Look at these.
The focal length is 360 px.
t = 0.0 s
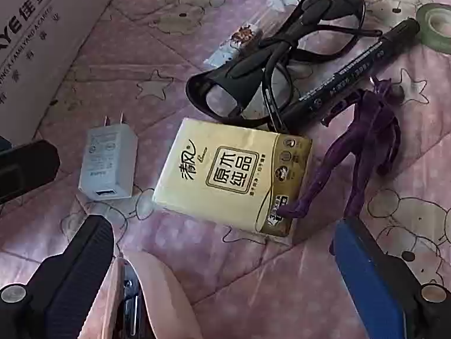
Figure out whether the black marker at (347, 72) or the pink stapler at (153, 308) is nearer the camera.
The pink stapler

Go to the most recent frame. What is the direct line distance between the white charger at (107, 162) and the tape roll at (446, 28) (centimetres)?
25.3 cm

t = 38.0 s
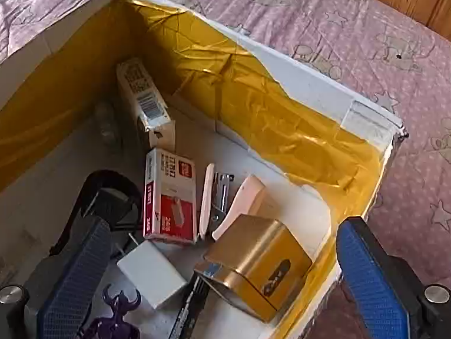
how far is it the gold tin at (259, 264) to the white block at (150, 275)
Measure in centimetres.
7.8 cm

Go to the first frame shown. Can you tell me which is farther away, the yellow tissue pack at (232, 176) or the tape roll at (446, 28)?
The tape roll

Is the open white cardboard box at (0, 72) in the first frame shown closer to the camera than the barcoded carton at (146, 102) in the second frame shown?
Yes

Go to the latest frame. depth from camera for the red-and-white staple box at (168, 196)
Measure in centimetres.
25.4 cm

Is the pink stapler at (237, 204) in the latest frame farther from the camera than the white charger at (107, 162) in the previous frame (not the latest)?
Yes

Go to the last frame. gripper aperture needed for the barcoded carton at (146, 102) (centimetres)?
2.8 cm

